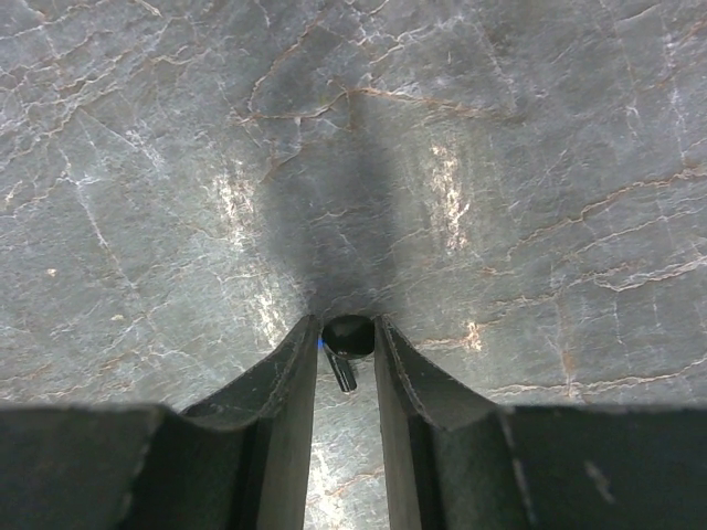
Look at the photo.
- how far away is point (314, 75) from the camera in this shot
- ~12.7 cm
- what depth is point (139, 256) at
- ~14.6 cm
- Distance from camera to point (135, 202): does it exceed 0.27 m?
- no
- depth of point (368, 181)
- ~13.6 cm
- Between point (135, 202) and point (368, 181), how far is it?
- ~7.6 cm
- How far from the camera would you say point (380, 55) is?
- ~12.5 cm
